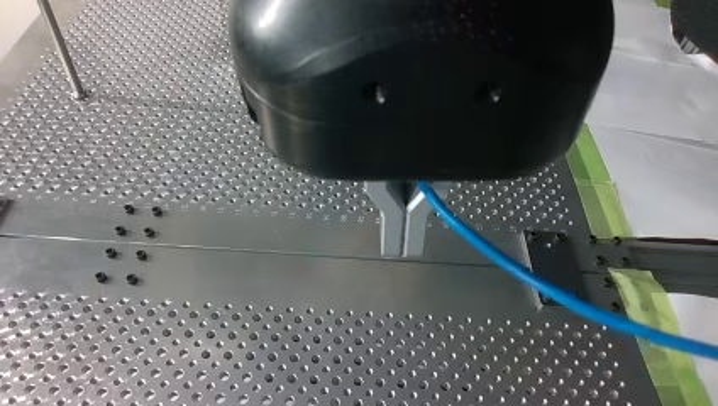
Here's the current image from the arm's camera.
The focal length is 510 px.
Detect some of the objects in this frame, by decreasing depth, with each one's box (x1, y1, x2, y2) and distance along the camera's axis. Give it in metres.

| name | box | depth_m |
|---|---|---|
| metal rod | [37, 0, 86, 100] | 0.683 |
| green tape | [567, 125, 632, 239] | 0.653 |
| green tape | [611, 269, 711, 406] | 0.499 |

